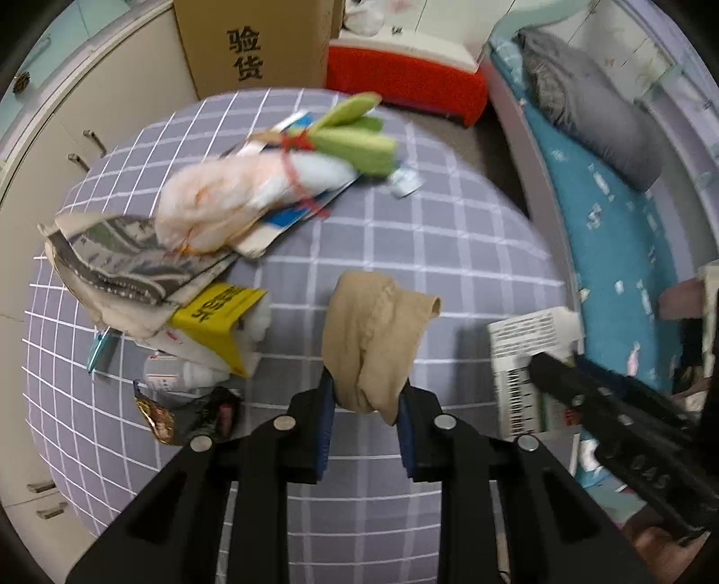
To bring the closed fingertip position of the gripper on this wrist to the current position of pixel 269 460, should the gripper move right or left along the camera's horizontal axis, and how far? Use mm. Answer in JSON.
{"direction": "left", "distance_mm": 25}

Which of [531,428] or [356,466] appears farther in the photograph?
[356,466]

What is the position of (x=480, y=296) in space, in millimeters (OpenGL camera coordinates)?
(91, 2, -199)

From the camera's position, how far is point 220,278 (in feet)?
0.582

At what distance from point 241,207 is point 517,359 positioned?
0.177 m

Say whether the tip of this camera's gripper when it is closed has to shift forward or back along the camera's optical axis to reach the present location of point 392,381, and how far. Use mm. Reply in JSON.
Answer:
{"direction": "back", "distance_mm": 29}

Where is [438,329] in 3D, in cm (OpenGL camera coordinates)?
(5.4, -2.1, -18.9)

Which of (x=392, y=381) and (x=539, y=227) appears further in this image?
(x=539, y=227)

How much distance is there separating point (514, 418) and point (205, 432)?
0.630 feet

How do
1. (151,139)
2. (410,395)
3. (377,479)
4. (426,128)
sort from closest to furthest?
(410,395), (377,479), (151,139), (426,128)

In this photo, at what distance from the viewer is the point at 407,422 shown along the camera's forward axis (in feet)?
0.267

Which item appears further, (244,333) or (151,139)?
(151,139)

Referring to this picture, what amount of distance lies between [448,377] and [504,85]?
132.7cm

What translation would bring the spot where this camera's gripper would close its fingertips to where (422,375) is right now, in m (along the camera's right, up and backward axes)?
(0.041, -0.017, -0.050)

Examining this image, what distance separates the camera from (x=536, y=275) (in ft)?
0.697

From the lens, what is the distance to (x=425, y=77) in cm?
90.6

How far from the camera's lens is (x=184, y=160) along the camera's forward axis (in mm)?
196

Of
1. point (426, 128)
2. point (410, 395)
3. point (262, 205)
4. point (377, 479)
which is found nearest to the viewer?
point (410, 395)

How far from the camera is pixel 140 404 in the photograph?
0.126 metres

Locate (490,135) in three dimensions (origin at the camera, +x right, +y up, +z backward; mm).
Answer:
(704, 905, -1202)

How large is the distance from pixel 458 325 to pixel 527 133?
1006 mm

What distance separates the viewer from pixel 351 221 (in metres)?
0.200

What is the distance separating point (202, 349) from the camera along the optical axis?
0.133 meters

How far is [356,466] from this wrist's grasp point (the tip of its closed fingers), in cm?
8.2

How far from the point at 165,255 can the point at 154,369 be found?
7.2cm

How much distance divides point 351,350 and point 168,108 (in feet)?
3.221

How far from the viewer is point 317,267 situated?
0.189 m
